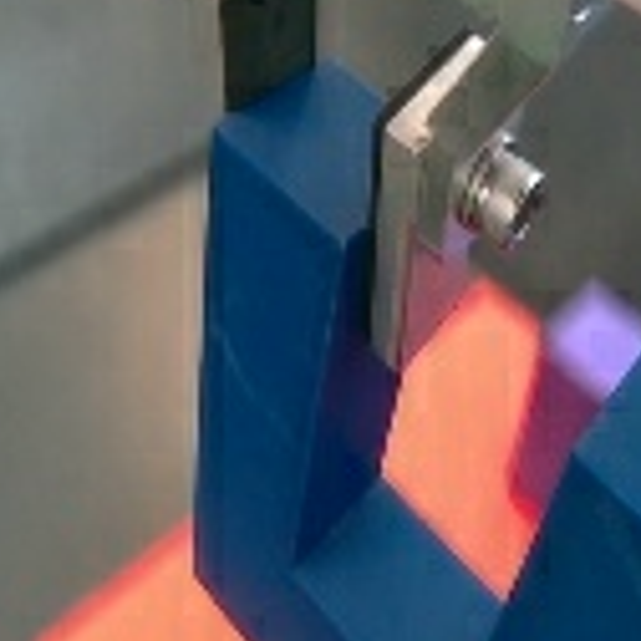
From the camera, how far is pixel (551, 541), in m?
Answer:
0.114 m.
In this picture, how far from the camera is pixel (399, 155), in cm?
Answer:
11.6 cm.
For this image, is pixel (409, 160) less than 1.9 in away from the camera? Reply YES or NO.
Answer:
NO.
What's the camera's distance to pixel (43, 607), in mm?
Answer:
324 mm.
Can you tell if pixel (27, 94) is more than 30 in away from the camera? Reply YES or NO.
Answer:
NO.
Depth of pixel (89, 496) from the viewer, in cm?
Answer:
36.0 cm.
